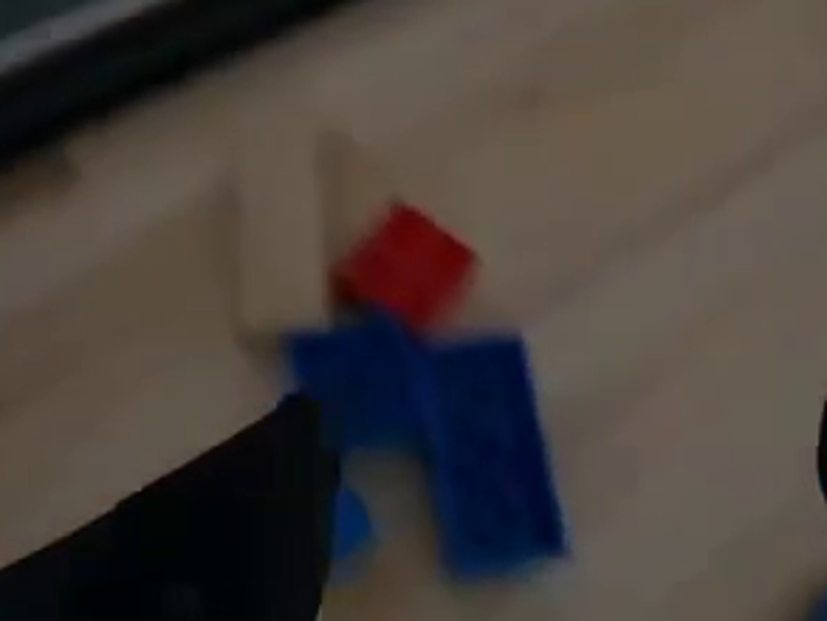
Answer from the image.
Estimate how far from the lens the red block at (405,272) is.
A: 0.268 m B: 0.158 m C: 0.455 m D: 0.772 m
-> A
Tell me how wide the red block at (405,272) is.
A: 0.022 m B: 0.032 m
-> B
